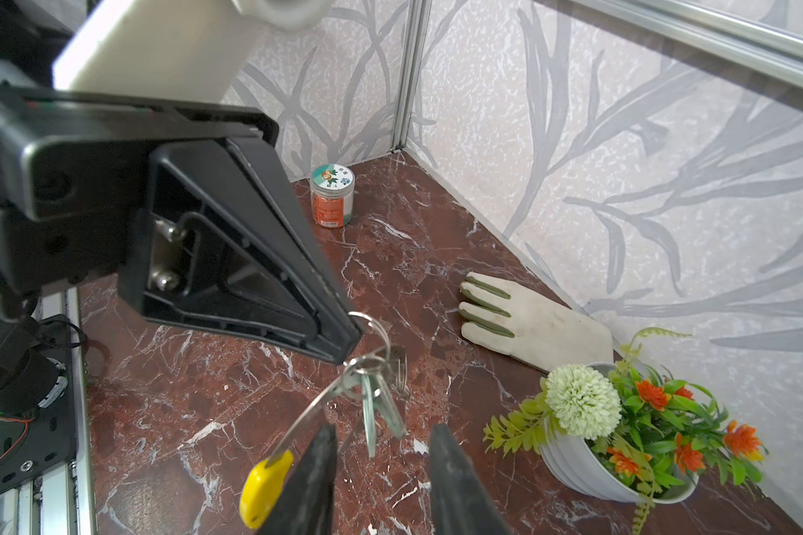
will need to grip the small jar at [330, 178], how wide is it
Approximately 77 mm.
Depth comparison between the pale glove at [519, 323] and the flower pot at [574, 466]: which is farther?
The pale glove.
